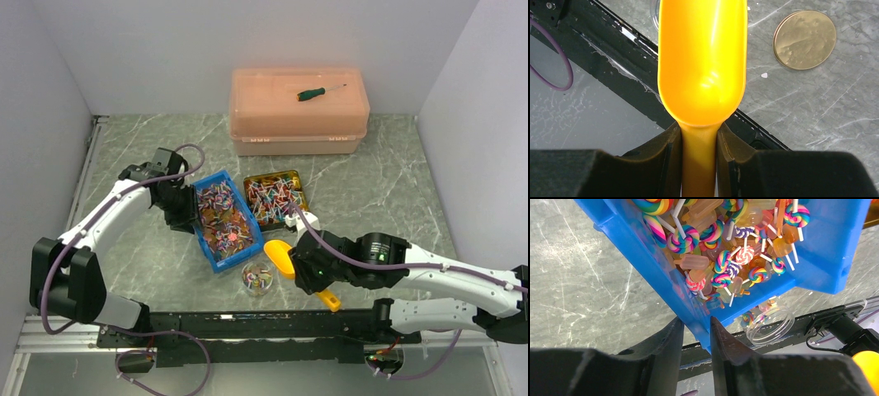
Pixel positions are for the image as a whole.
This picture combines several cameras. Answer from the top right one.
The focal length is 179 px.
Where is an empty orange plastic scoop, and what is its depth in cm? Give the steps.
Location: (703, 61)
Edges: (660, 98), (742, 98)
Apparent size = 742 - 660 = 82 px
Real size ≈ 5.3 cm
Depth = focal length * real size / apparent size = 179 * 5.3 / 82 = 11.6 cm
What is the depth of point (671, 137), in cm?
9.6
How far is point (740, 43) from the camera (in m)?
0.120
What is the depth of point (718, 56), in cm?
12.6
